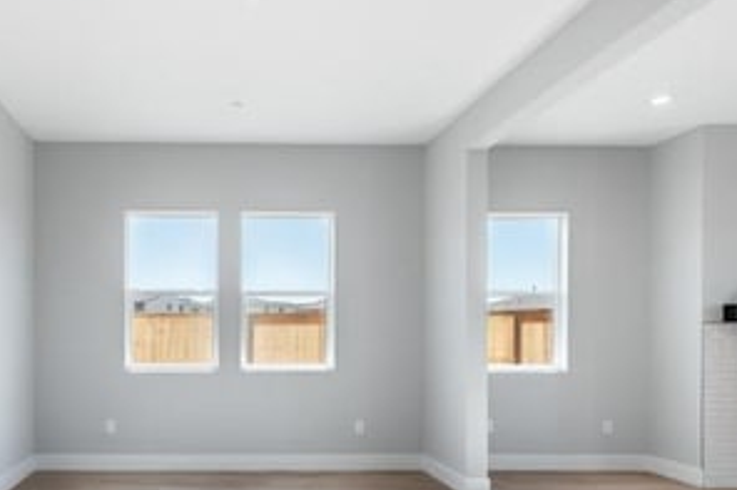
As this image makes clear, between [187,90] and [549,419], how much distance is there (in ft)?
13.8

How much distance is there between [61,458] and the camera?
667 cm

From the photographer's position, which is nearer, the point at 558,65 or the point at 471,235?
the point at 558,65

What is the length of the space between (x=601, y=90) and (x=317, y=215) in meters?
2.48

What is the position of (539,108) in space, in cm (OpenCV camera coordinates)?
(96, -79, 531)

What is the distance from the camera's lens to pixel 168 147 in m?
7.19

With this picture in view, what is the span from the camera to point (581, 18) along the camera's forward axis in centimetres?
459

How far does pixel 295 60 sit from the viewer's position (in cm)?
518

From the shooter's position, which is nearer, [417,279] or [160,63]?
[160,63]

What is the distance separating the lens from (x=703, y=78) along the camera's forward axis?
595 centimetres

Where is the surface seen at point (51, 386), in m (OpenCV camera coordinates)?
(-2.70, 1.20, 6.74)

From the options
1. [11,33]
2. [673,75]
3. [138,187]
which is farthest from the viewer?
[138,187]

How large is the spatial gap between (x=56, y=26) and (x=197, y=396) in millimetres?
3621

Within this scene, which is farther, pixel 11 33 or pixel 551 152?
pixel 551 152

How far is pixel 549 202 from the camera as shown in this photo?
774cm

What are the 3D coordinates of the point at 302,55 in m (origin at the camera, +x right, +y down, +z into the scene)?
(-0.41, -1.10, 5.09)

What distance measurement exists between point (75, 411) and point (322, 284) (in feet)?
7.88

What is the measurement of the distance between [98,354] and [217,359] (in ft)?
3.39

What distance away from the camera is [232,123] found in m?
6.58

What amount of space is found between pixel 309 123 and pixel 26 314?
108 inches

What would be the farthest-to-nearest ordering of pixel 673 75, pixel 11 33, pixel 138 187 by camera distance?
pixel 138 187 > pixel 673 75 > pixel 11 33

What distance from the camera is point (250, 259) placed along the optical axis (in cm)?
730

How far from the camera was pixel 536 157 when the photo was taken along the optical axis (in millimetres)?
7758
